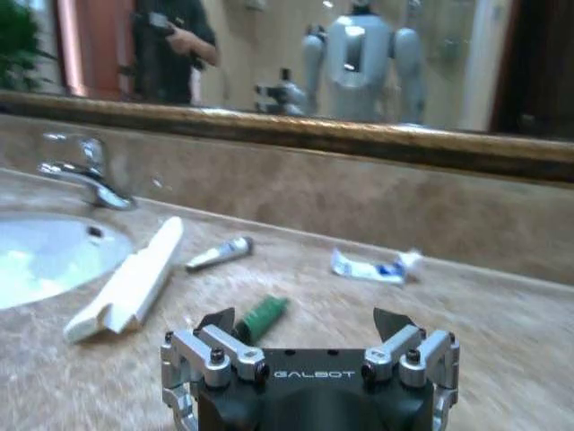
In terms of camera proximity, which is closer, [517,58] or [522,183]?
[522,183]

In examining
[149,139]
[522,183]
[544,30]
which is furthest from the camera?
[544,30]

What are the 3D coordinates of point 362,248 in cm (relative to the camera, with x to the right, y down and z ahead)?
(14.1, 3.7, 57.0)

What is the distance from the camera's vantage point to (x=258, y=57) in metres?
2.879

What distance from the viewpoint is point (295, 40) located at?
2740 millimetres

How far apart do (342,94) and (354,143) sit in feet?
2.627

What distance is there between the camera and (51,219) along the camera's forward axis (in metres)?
0.633

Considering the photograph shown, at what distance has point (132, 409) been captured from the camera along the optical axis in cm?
24.3

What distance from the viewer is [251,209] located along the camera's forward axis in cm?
64.6

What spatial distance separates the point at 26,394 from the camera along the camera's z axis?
0.248 m

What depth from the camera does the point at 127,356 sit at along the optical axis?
0.292 m

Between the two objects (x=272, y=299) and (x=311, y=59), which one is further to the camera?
(x=311, y=59)

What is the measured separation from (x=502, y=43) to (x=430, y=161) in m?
1.299

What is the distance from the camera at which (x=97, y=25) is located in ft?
7.138

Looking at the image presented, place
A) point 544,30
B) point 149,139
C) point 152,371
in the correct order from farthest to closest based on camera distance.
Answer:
point 544,30, point 149,139, point 152,371

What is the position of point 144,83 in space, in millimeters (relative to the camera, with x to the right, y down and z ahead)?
(-806, -580, 1612)

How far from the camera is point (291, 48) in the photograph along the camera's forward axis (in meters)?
2.787

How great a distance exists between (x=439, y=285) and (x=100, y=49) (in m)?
2.617

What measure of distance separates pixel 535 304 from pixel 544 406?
7.78 inches

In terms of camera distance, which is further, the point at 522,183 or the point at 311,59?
the point at 311,59

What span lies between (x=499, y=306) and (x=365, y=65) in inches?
40.18

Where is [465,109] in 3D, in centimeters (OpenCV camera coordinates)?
(113.4, -54.6, 187.8)

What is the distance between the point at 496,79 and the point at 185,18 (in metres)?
1.655
